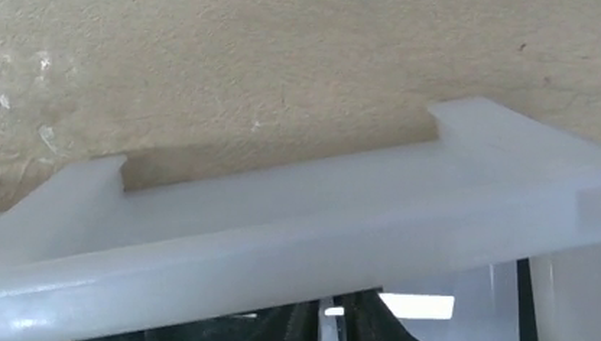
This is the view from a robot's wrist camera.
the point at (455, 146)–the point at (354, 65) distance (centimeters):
3.3
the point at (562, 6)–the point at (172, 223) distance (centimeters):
11.1
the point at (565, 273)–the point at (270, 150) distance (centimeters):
8.4
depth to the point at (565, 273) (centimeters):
16.2
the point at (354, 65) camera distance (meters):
0.159
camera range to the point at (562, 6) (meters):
0.157
